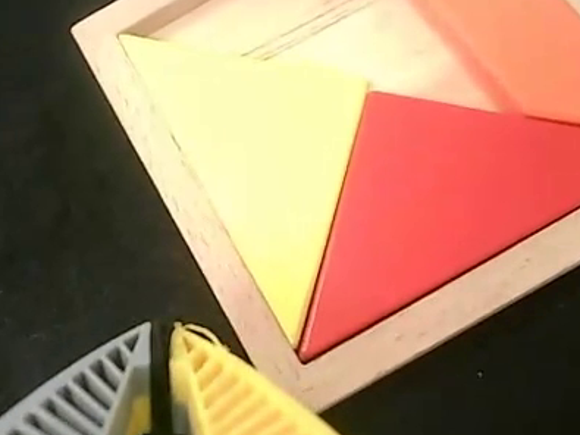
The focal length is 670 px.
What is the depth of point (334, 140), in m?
0.170
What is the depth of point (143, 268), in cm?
16.9
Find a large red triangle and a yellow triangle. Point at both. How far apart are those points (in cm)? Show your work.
Large red triangle: pixel (448, 185), depth ≈ 16.2 cm
Yellow triangle: pixel (262, 128), depth ≈ 17.5 cm
Difference in the image plane ≈ 4.7 cm
Depth difference = 17.5 − 16.2 = 1.3 cm
Total distance = √(difference in the image plane² + depth difference²) = √(4.7² + 1.3²) = 4.9 cm
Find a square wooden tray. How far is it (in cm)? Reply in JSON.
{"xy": [240, 2], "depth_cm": 18.8}
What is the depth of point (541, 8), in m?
0.171
